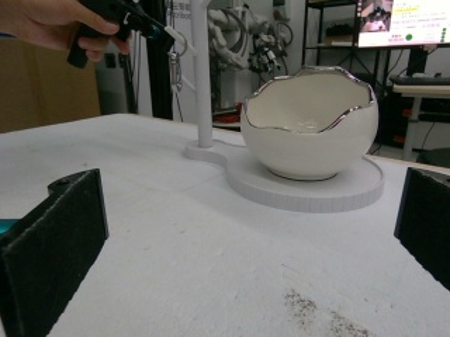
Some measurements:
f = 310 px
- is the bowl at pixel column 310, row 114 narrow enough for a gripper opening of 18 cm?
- yep
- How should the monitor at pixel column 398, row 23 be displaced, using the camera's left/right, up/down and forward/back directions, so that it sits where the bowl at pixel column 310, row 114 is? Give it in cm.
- 75.7 cm to the left, 63.0 cm down, 109.7 cm back
